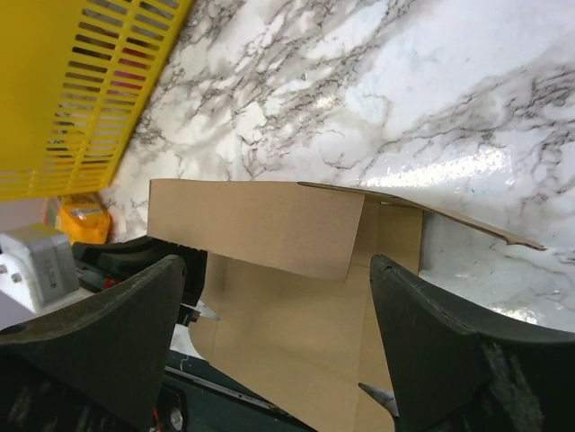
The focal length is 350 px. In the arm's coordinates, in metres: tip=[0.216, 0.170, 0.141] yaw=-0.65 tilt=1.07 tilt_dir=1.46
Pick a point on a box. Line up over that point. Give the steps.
Box: at (292, 247)
Where the gripper would land: (333, 255)
Offset right in the image ~ -0.023 m
Offset up in the image ~ 0.004 m
Image right, in the arm's axes = (cos(yaw), sin(yaw)) = (cos(-0.65), sin(-0.65)) = (0.796, -0.605)
Image up, in the arm's axes = (-sin(yaw), cos(yaw)) = (0.605, 0.796)
Move = offset right * image right + offset up * image up = -0.023 * (0.796, -0.605) + 0.004 * (0.605, 0.796) = (-0.016, 0.017) m
New position = tip + move = (0.216, 0.170) + (-0.016, 0.017) = (0.200, 0.187) m
Length of the move = sqrt((-0.016)**2 + 0.017**2) = 0.023 m
Lined up already (within 0.02 m)? 0.023 >= 0.02, so no
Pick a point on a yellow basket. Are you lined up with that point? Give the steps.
Yellow basket: at (83, 63)
Where the gripper would land: (333, 255)
Offset right in the image ~ -0.334 m
Offset up in the image ~ 0.190 m
Image right, in the arm's axes = (cos(yaw), sin(yaw)) = (cos(-0.65), sin(-0.65)) = (0.796, -0.605)
Image up, in the arm's axes = (-sin(yaw), cos(yaw)) = (0.605, 0.796)
Move = offset right * image right + offset up * image up = -0.334 * (0.796, -0.605) + 0.190 * (0.605, 0.796) = (-0.151, 0.353) m
New position = tip + move = (0.216, 0.170) + (-0.151, 0.353) = (0.065, 0.523) m
Length of the move = sqrt((-0.151)**2 + 0.353**2) = 0.384 m
Lined up (within 0.02 m)? 0.384 >= 0.02, so no
